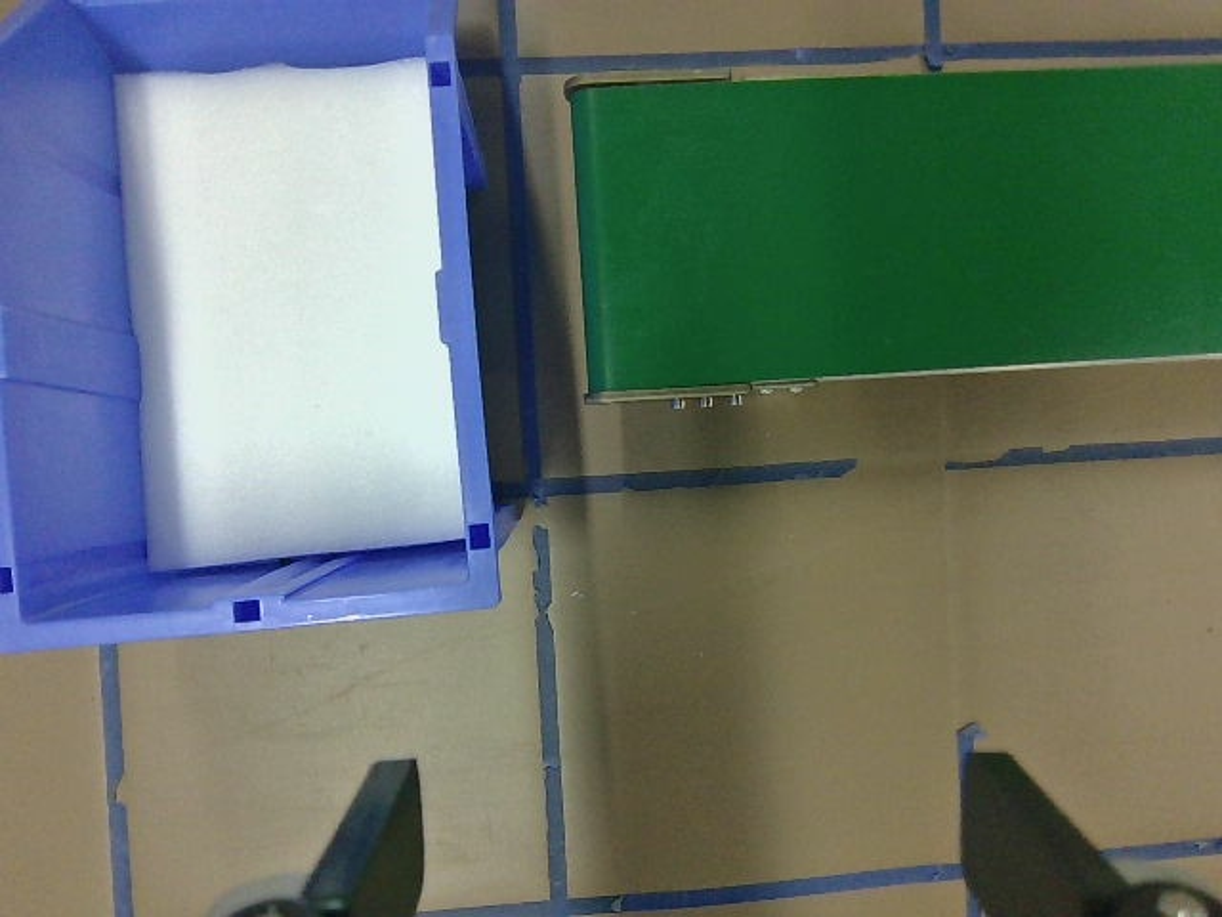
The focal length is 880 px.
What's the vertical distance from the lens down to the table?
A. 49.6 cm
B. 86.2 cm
A

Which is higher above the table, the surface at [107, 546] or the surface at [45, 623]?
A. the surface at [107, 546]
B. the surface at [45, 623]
B

